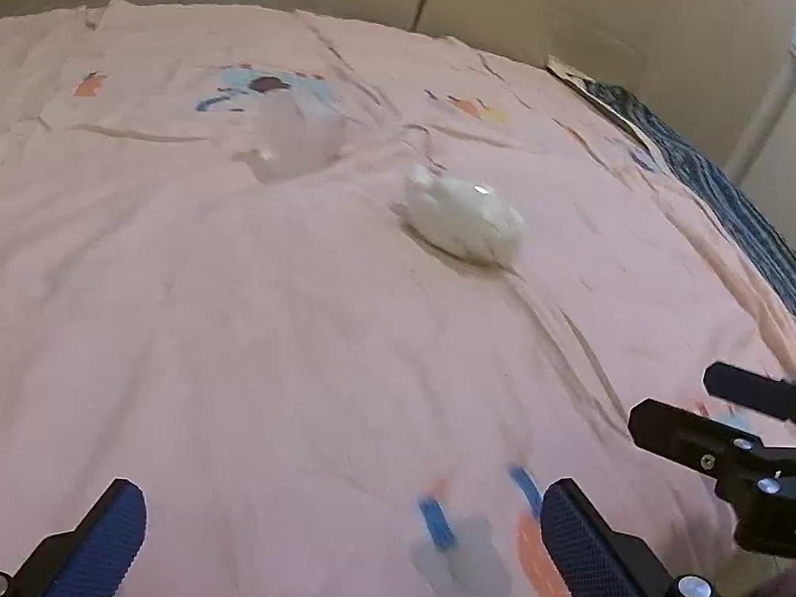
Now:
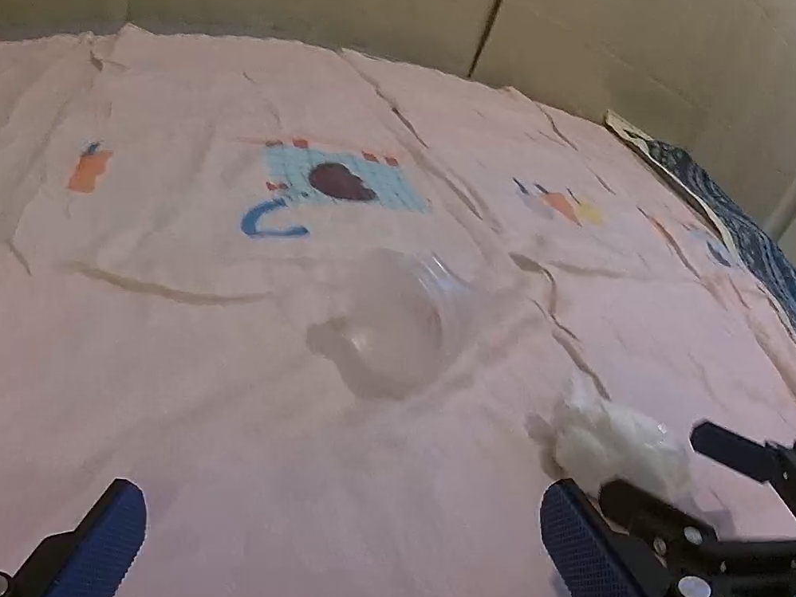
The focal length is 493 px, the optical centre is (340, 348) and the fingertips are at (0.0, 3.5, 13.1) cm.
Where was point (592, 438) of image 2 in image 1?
[429, 197]
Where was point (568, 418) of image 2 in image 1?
[412, 189]
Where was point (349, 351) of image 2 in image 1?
[259, 159]
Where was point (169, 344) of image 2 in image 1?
[139, 158]
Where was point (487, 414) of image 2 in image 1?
[356, 196]
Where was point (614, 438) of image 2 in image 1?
[443, 193]
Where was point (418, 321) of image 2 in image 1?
[312, 149]
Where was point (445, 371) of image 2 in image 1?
[326, 170]
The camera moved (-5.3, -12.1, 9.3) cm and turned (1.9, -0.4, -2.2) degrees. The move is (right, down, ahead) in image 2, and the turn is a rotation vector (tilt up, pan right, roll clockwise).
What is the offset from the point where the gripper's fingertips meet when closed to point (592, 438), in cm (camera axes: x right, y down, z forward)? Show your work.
Match in image 1: (429, 197)
Lens distortion: too large to triangulate
Depth by eye ≈ 19.7 cm
Right of the camera ≈ 11.2 cm
Down from the camera ≈ 4.0 cm
From the fingertips = (right, down, depth) - fingertips = (11.2, 4.0, 19.7) - (0.0, 3.5, 13.1) = (11.2, 0.5, 6.6) cm
If I closed now, would that point be between the fingertips? no
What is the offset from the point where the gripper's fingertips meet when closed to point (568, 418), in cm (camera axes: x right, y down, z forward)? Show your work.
Match in image 1: (412, 189)
Lens distortion: too large to triangulate
Depth by eye ≈ 20.6 cm
Right of the camera ≈ 10.4 cm
Down from the camera ≈ 3.2 cm
From the fingertips = (right, down, depth) - fingertips = (10.4, 3.2, 20.6) - (0.0, 3.5, 13.1) = (10.4, -0.3, 7.5) cm
If I closed now, would that point be between the fingertips? no
